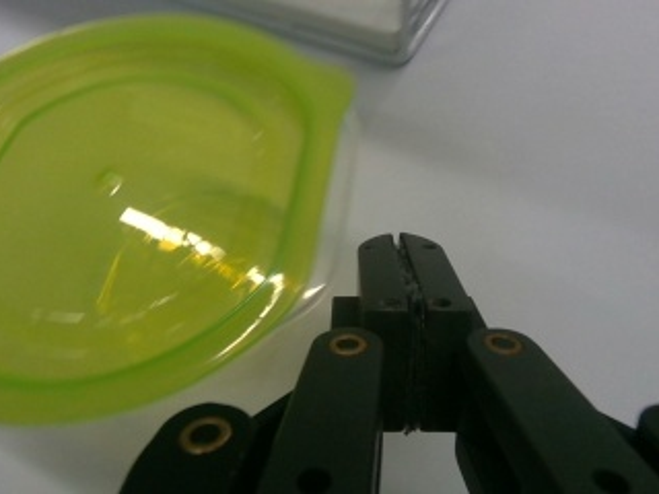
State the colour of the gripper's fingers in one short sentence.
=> The gripper's fingers are black.
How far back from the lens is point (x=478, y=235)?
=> 0.152 m
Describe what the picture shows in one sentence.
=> A black two-fingered gripper is held over a pale surface beside a clear container with a translucent green lid, with part of another clear object at the top edge.
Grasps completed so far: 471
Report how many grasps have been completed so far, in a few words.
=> 471 grasps completed
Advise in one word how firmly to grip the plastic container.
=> Gently
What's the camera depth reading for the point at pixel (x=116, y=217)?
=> 0.158 m
